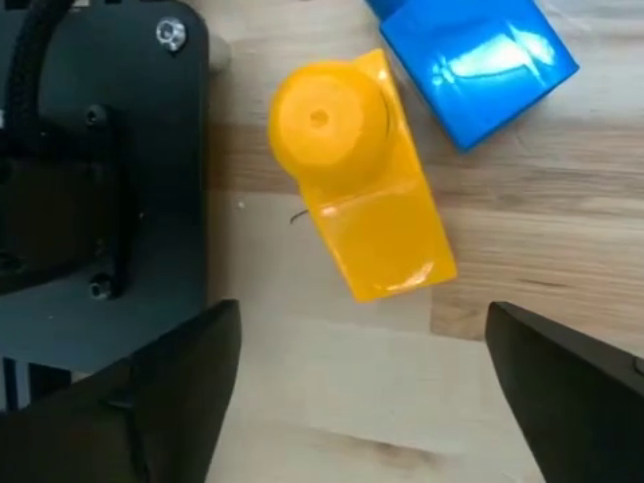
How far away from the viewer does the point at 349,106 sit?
90 millimetres

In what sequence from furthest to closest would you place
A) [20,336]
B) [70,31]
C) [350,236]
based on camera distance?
1. [20,336]
2. [70,31]
3. [350,236]

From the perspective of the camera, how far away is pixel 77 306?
0.494ft

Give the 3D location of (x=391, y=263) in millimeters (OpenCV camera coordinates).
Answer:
(19, 6, 118)

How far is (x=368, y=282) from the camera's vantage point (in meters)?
0.12

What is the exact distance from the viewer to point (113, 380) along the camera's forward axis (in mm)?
65

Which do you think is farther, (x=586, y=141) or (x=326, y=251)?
(x=326, y=251)

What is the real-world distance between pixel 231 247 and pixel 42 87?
0.266 feet

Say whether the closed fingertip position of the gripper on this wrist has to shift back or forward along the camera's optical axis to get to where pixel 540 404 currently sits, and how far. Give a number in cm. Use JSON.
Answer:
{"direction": "back", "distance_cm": 2.6}

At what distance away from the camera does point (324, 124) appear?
91 mm

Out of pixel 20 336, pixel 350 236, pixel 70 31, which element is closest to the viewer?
pixel 350 236

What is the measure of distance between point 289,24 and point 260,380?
13.0cm

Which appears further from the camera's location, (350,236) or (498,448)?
(498,448)

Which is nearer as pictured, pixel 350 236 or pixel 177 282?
pixel 350 236

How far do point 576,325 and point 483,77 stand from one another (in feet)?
0.27

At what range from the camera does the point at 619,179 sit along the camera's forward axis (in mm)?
124

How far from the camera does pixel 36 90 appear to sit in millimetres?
117

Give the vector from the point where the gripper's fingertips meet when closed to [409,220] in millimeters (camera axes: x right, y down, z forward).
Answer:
(10, -25, 2)

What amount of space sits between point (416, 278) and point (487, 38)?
63 mm

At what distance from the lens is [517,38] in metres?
0.10

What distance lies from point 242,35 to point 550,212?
118mm

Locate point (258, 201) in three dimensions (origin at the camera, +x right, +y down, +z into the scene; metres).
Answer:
(-0.023, -0.014, 0.159)

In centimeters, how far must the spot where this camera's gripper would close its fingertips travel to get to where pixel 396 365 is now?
5.1

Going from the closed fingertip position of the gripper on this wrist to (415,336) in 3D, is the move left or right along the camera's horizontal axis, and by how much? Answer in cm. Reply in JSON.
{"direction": "right", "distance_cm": 2.0}

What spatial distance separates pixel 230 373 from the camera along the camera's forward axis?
0.314 feet

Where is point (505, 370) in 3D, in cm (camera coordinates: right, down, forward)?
(4.1, 2.9, 9.7)

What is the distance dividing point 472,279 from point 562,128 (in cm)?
5.3
